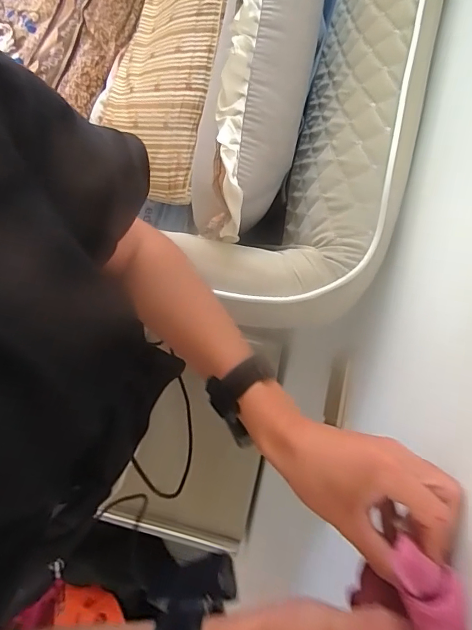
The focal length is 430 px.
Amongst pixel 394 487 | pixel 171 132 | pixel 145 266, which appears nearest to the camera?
pixel 394 487

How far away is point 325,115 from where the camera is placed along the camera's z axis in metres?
0.57

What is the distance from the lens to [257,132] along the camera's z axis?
0.48 m

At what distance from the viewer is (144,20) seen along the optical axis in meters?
0.90

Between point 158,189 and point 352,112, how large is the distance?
1.457 ft

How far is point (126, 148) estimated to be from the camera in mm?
320

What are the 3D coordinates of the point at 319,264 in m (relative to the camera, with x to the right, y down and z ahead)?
(0.096, -0.066, 0.502)

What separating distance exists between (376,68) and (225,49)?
0.642 feet

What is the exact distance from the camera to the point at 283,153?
20.32 inches

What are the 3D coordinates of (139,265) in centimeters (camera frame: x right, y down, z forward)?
(-8.4, -4.8, 37.0)

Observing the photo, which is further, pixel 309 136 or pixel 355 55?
pixel 309 136

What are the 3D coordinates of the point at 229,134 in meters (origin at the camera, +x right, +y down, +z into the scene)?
(-0.007, -0.215, 0.472)

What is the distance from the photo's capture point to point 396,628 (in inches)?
12.64

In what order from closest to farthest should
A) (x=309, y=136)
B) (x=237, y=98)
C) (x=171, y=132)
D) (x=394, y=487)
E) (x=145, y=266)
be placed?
(x=394, y=487), (x=145, y=266), (x=237, y=98), (x=309, y=136), (x=171, y=132)

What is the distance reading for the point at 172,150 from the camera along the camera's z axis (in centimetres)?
81.6

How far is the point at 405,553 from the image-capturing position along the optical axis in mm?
310

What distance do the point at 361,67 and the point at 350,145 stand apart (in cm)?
11.6

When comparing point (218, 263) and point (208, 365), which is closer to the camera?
point (208, 365)

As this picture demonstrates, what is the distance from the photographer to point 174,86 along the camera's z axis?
0.80m

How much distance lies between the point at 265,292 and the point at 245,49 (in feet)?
0.95

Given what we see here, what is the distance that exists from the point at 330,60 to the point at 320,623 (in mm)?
655

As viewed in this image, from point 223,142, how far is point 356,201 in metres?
0.17

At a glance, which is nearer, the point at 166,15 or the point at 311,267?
the point at 311,267
